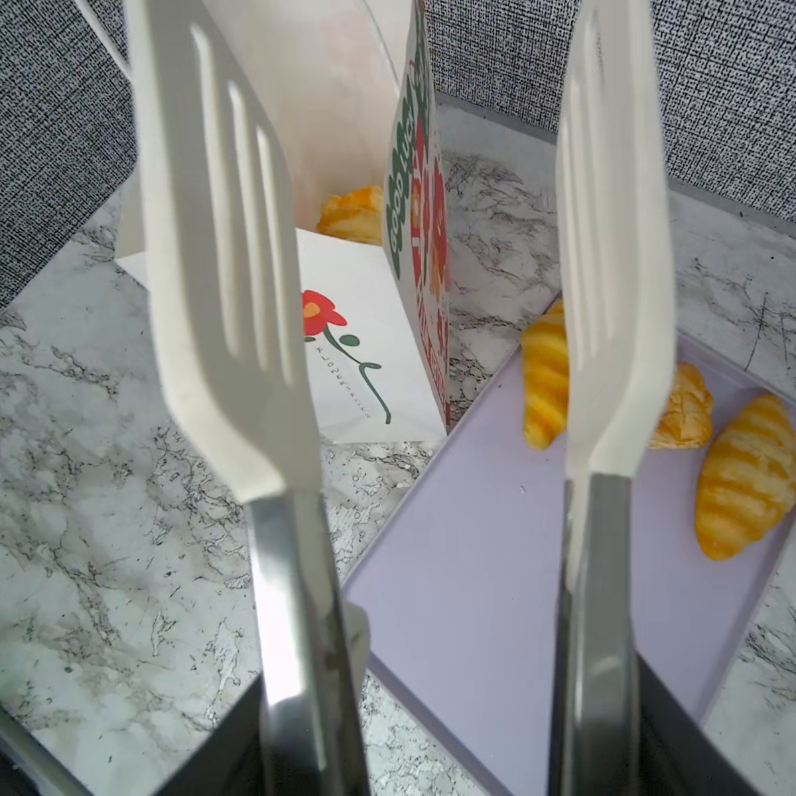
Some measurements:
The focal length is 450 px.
Estimate the physical length of the croissant at column 751, row 471 from the picture. (in metres) Format: JSON
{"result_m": 0.109}
camera to the lilac tray at column 454, row 582 distance pls
(in metres) Format: JSON
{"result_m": 0.369}
